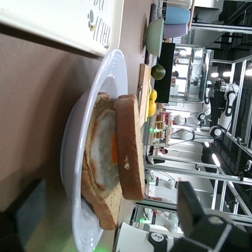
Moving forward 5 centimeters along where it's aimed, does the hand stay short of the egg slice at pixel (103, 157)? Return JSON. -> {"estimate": true}
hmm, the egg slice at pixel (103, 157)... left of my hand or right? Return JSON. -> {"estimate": "left"}
